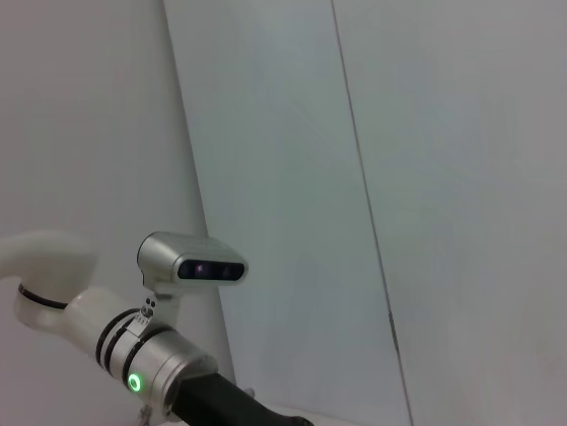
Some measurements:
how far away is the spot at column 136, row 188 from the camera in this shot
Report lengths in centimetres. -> approximately 101.2 cm
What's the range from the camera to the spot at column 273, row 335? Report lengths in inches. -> approximately 38.4 in
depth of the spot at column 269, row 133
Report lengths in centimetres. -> approximately 91.4 cm
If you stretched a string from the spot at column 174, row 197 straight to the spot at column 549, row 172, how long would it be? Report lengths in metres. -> approximately 0.643 m
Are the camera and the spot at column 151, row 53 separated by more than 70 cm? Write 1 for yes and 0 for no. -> 1
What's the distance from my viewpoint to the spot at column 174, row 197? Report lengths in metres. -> approximately 1.054 m
